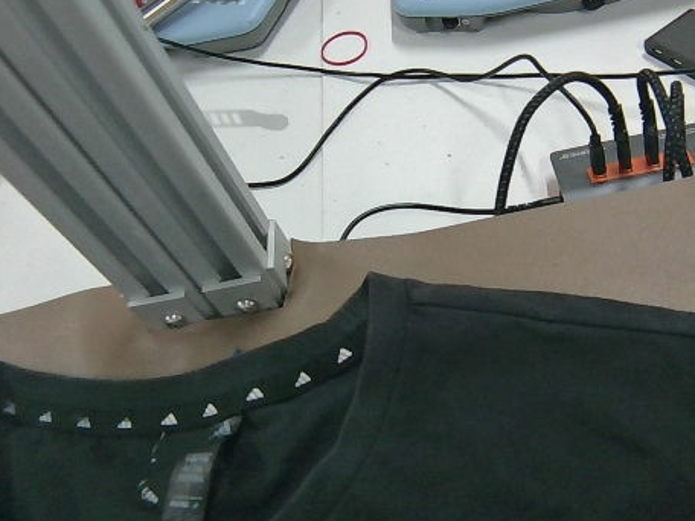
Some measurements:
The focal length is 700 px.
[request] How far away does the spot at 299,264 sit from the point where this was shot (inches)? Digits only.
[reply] 12.3
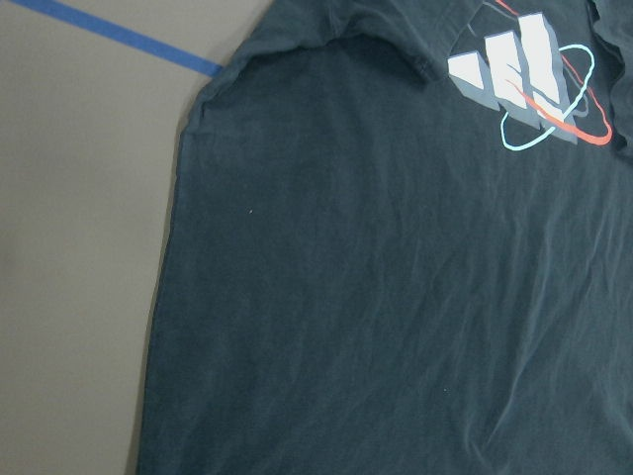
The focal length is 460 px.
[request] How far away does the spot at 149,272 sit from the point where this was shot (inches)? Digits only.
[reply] 10.6
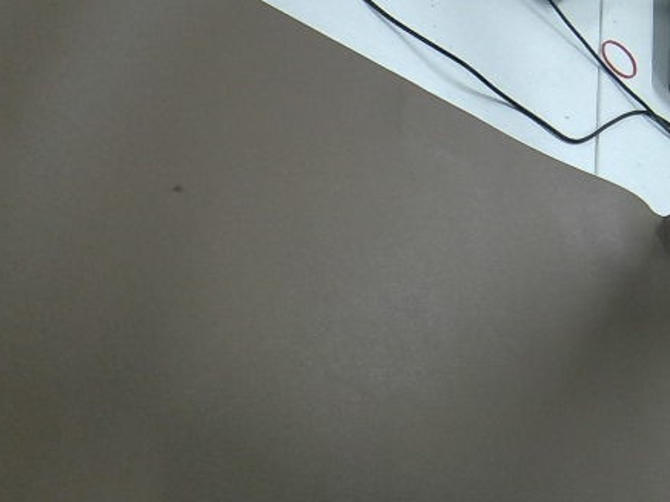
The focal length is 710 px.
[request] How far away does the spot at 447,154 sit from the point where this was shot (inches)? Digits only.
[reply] 13.6
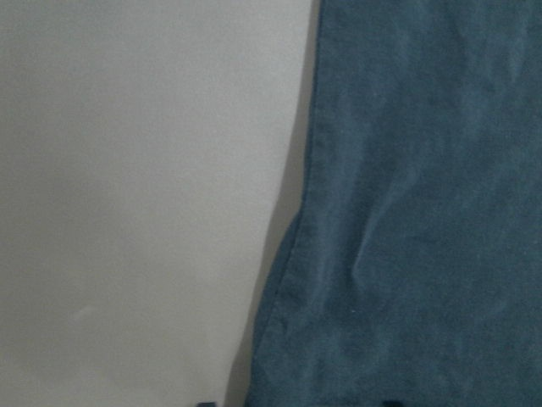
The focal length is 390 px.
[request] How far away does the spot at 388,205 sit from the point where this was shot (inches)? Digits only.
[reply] 6.4
